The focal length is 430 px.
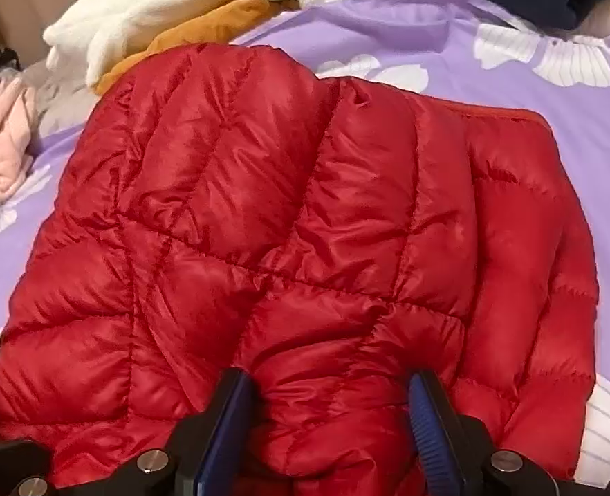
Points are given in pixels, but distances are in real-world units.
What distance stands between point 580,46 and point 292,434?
0.440m

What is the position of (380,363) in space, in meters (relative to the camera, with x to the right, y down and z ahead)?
(0.024, 0.037, 0.134)

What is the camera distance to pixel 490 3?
39.1cm

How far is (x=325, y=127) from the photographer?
0.519 feet

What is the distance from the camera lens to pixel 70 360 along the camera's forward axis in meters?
0.134

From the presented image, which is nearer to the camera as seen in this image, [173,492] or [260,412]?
[173,492]

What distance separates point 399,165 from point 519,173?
0.065 m

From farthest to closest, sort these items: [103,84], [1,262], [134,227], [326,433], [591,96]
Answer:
[103,84] > [1,262] > [591,96] > [134,227] > [326,433]

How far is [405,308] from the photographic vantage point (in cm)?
14.1

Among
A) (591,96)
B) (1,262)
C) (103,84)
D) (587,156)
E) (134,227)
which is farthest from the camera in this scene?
(103,84)

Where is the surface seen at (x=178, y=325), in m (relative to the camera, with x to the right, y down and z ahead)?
(-0.042, 0.025, 0.137)

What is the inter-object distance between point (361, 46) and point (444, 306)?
418 millimetres

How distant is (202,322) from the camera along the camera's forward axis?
0.136 metres

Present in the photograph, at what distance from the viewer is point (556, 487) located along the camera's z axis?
0.201 feet

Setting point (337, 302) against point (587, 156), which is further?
point (587, 156)

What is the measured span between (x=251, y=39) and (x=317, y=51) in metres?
0.090

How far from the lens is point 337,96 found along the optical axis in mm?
163

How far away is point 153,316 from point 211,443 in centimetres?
6.5

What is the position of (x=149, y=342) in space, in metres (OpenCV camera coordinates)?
(-0.055, 0.032, 0.141)

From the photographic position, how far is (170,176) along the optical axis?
0.495 feet

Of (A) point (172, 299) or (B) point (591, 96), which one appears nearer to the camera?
(A) point (172, 299)

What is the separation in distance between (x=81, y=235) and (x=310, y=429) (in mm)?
116

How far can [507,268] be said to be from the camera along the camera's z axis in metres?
0.157
